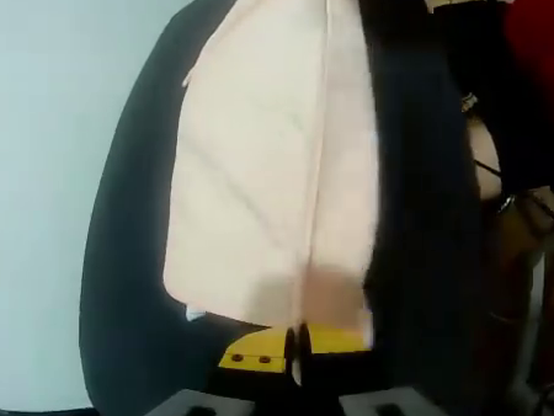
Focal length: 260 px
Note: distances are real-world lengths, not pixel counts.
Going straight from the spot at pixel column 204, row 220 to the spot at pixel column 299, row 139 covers 11.5 cm.
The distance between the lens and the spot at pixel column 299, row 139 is 21.7 cm.
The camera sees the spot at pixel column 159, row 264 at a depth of 30.4 cm.
